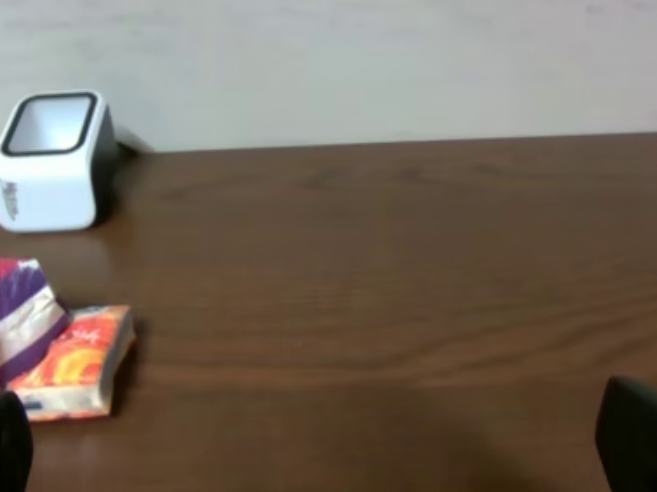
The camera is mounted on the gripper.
(1) Relative to the hand, does the orange Kleenex packet at (66, 388) fall on the left or right?
Solution: Left.
(2) Does the TCP fall short of the orange Kleenex packet at (66, 388) after 80mm along its heading? (yes/no)
Solution: Yes.
